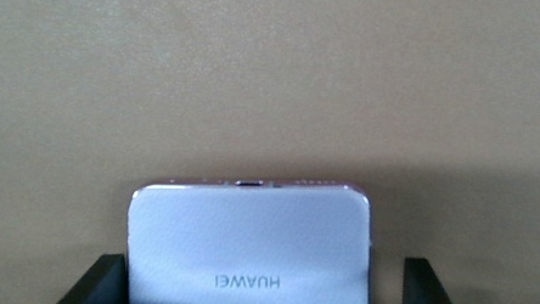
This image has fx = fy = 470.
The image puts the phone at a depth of 136 mm.
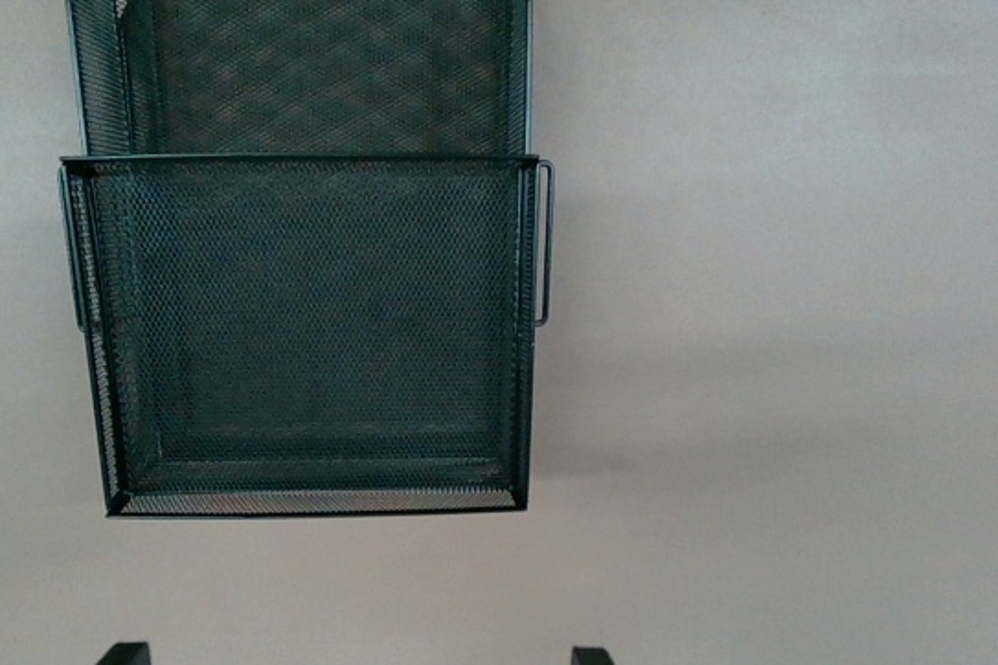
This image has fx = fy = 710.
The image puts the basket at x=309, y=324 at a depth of 518 mm.
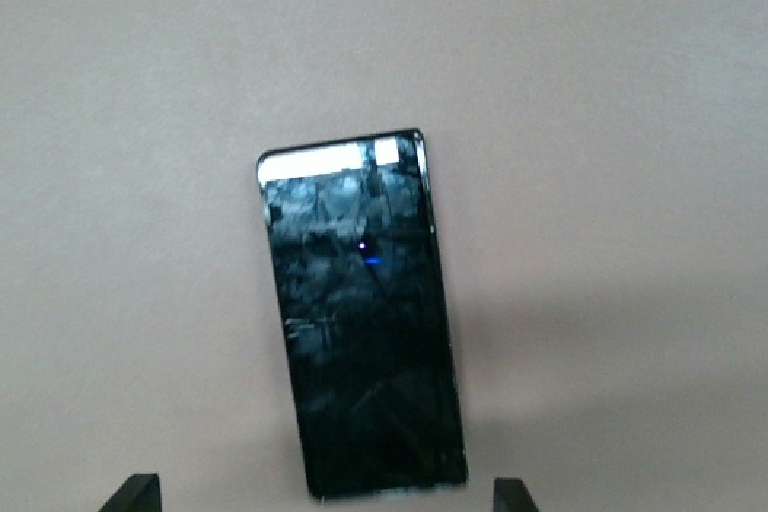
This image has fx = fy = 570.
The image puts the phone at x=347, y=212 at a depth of 241 mm.
